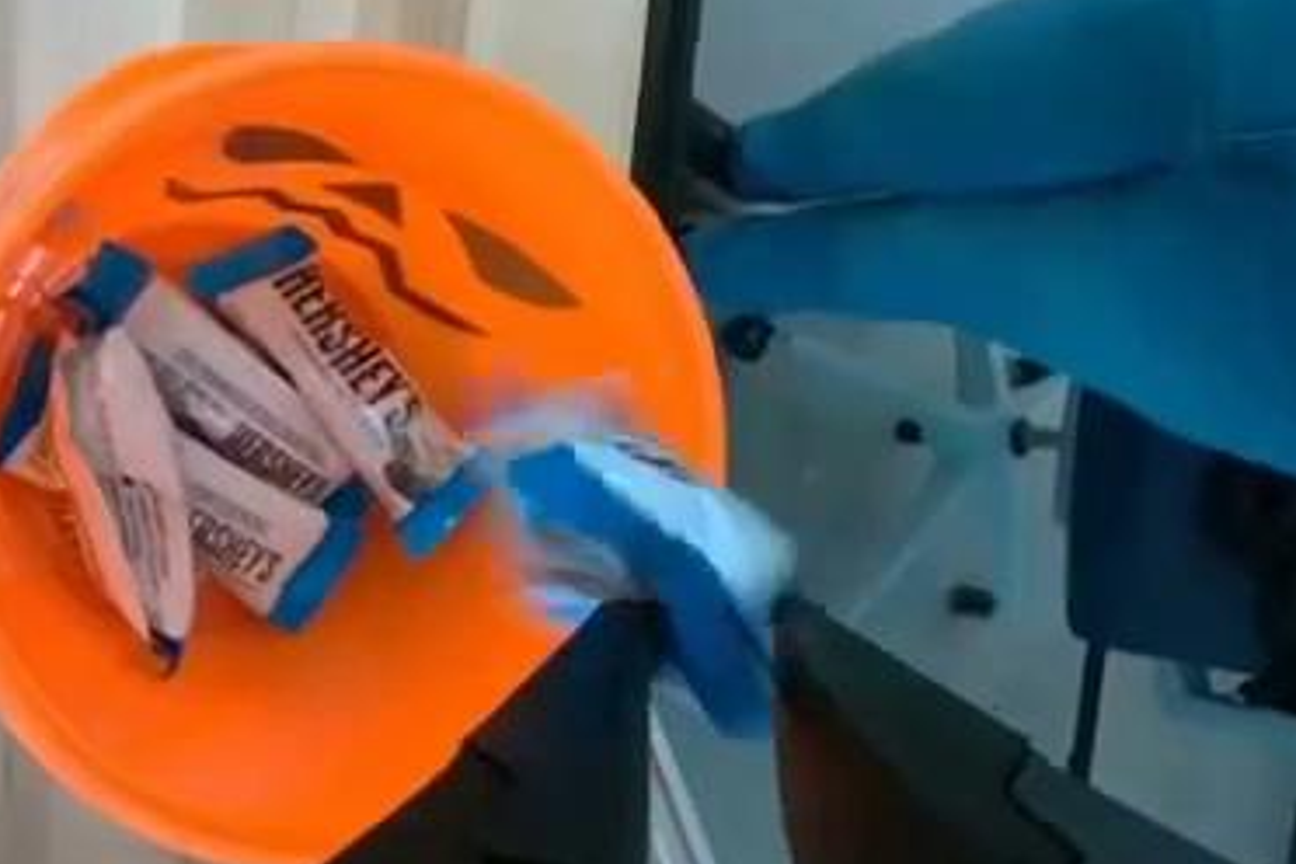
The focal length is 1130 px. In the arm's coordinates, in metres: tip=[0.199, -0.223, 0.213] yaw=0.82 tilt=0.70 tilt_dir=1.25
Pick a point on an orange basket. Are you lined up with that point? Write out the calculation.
Orange basket: pixel (116, 733)
Where the gripper would land if lowered vertically: (704, 649)
Error right in the picture ≈ -0.027 m
Error up in the picture ≈ -0.034 m
Picture right, in the arm's axes = (cos(yaw), sin(yaw)) = (cos(0.82), sin(0.82)) = (0.682, 0.731)
Picture up, in the arm's axes = (-sin(yaw), cos(yaw)) = (-0.731, 0.682)
Move = error right * picture right + error up * picture up = -0.027 * (0.682, 0.731) + (-0.034) * (-0.731, 0.682) = (0.006, -0.043) m
Target = tip + move = (0.199, -0.223) + (0.006, -0.043) = (0.205, -0.266) m
Distance to move = sqrt(0.006^2 + (-0.043)^2) = 0.043 m
Lined up (within 0.02 m)? 0.043 >= 0.02, so no
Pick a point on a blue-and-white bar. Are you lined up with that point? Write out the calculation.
Blue-and-white bar: pixel (639, 534)
Where the gripper would land if lowered vertically: (704, 649)
Error right in the picture ≈ -0.003 m
Error up in the picture ≈ 0.011 m
Picture right, in the arm's axes = (cos(yaw), sin(yaw)) = (cos(0.82), sin(0.82)) = (0.682, 0.731)
Picture up, in the arm's axes = (-sin(yaw), cos(yaw)) = (-0.731, 0.682)
Move = error right * picture right + error up * picture up = -0.003 * (0.682, 0.731) + 0.011 * (-0.731, 0.682) = (-0.010, 0.005) m
Target = tip + move = (0.199, -0.223) + (-0.010, 0.005) = (0.189, -0.218) m
Distance to move = sqrt((-0.010)^2 + 0.005^2) = 0.011 m
Lined up (within 0.02 m)? 0.011 < 0.02, so yes
